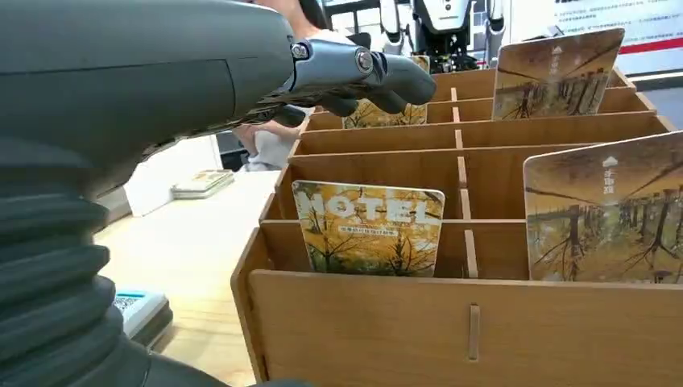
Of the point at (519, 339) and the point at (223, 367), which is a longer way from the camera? the point at (223, 367)
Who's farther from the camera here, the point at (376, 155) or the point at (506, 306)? the point at (376, 155)
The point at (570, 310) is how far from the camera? 12 cm
